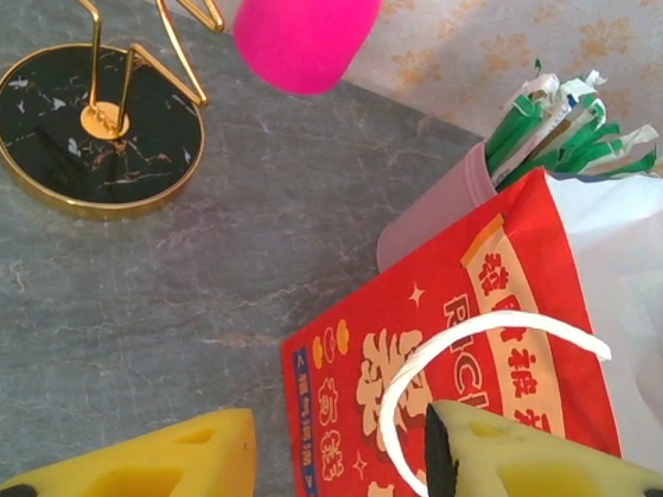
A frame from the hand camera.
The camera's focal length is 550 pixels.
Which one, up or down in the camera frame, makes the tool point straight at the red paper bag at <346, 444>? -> Down
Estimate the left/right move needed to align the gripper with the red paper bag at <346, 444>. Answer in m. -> 0.005 meters right
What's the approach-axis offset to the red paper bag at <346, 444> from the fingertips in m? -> 0.163 meters
